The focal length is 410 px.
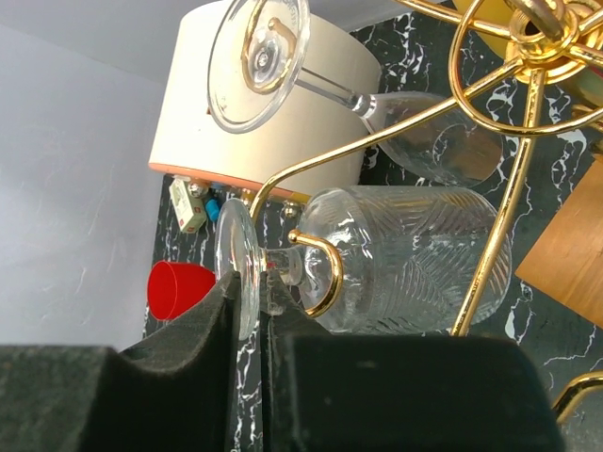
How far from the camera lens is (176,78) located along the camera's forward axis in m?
0.418

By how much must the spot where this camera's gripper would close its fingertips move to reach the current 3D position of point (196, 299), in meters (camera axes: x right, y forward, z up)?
(-0.126, 0.404, -0.083)

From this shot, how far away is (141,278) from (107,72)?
1.546 feet

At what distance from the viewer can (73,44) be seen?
2.589 feet

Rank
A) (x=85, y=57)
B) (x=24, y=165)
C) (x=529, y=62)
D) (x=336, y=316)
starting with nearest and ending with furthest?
(x=529, y=62) < (x=336, y=316) < (x=24, y=165) < (x=85, y=57)

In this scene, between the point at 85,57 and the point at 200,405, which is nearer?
the point at 200,405

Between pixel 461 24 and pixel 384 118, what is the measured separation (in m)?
0.099

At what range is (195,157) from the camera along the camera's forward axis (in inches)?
14.91

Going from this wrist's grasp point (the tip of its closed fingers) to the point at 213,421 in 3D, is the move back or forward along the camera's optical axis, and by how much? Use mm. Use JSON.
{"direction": "back", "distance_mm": 66}

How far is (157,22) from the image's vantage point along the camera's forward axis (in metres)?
0.675

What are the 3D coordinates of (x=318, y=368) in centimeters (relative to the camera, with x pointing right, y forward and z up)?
(0.1, 3.5, -1.2)

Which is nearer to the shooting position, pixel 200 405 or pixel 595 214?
pixel 200 405

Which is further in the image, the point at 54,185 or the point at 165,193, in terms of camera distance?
the point at 165,193

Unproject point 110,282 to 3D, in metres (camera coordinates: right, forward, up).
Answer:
(-0.434, 0.895, -0.128)

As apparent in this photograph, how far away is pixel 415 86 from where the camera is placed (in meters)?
0.515

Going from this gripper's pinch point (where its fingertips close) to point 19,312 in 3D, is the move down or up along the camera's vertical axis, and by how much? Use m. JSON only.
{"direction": "down", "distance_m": 0.153}

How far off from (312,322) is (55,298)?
89.6 cm

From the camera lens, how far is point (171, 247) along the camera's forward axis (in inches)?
34.58

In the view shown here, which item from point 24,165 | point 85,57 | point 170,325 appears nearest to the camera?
point 170,325

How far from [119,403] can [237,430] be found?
27.73 inches

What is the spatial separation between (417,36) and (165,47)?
482mm

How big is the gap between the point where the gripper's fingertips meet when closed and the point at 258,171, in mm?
233

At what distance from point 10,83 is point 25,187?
200mm

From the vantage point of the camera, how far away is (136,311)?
0.941 metres

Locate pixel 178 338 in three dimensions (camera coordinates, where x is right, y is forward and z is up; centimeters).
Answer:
(-2.5, 8.0, -2.3)

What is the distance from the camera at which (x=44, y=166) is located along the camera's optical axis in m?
0.784

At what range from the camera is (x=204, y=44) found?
0.393 meters
